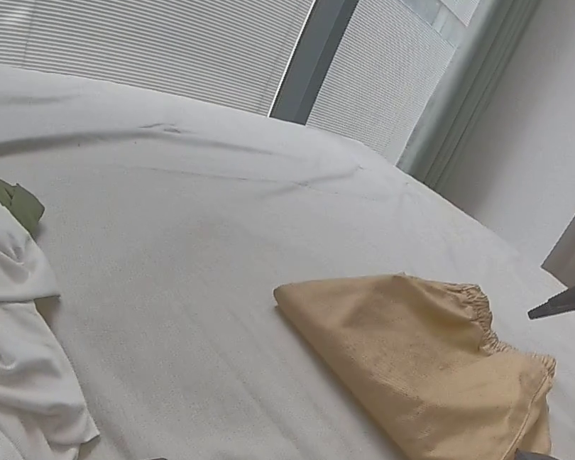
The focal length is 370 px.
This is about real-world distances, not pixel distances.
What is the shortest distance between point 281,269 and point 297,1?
4.238ft

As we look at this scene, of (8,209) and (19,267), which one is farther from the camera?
(8,209)

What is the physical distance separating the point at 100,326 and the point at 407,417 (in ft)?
0.769

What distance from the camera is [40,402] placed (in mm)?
159

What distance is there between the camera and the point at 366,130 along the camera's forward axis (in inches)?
67.24

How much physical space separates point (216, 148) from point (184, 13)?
71.8 cm

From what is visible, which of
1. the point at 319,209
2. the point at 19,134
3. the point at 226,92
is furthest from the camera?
the point at 226,92

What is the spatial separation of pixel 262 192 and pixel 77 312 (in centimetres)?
38.4

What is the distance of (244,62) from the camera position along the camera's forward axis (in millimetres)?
1339

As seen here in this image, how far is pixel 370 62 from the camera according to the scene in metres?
1.503

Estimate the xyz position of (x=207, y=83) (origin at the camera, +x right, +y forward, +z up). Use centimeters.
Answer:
(-29.3, 129.9, 53.1)

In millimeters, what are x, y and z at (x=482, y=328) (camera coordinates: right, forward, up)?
(222, 372, -109)

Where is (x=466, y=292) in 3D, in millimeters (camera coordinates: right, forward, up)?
(213, 400, -72)

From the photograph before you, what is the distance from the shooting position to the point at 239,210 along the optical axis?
0.506 metres

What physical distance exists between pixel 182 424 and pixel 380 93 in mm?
1673

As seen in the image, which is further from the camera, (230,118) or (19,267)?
(230,118)

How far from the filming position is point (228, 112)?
1145 mm

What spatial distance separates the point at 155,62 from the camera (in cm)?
115.9

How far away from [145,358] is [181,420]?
0.055 metres

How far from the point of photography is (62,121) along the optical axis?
0.568 meters

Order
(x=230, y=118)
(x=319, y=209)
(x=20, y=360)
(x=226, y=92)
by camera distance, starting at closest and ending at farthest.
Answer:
(x=20, y=360), (x=319, y=209), (x=230, y=118), (x=226, y=92)

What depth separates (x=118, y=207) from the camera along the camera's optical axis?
0.400 meters

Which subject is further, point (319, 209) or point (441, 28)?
point (441, 28)
